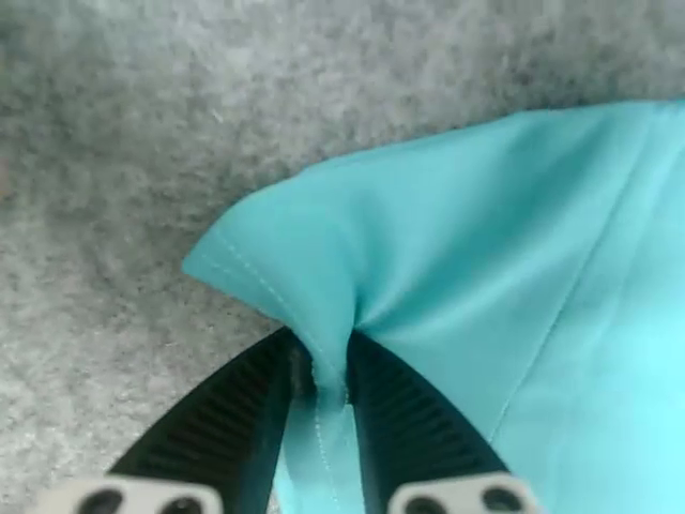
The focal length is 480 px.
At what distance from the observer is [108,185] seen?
12.2cm

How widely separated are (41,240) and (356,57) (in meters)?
0.093

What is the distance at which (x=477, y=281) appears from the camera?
0.132 meters

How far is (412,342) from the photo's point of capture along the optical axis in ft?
0.452

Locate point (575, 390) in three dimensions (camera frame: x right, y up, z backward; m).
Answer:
(0.070, -0.041, -0.145)

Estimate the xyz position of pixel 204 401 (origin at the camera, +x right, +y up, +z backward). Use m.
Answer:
(-0.027, -0.029, -0.097)

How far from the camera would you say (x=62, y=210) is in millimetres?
125

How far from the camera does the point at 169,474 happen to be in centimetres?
7.9

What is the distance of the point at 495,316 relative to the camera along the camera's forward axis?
0.447 ft

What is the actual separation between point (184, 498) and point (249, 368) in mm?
38

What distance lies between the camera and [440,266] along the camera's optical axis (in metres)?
0.132

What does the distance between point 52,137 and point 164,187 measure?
2.8cm

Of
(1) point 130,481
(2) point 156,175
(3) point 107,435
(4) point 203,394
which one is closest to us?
(1) point 130,481

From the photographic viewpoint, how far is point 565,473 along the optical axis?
15.4 cm

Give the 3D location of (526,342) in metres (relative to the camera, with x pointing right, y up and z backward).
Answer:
(0.053, -0.025, -0.139)

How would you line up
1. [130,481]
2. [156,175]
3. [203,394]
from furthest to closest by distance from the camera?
[156,175], [203,394], [130,481]

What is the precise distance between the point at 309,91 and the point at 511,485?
90 millimetres

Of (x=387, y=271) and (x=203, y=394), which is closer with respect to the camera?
(x=203, y=394)

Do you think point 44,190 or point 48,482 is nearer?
point 44,190

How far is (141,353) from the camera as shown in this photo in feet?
0.469

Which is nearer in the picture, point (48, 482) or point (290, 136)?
point (290, 136)

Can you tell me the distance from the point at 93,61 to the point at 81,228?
4.2cm

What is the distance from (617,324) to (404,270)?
0.205 ft
